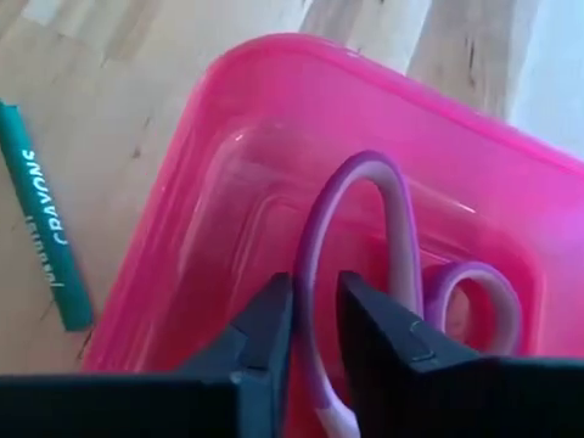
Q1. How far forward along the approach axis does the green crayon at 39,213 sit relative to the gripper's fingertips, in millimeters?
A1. 11 millimeters

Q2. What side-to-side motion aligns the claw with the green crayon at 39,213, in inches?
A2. 3 inches left

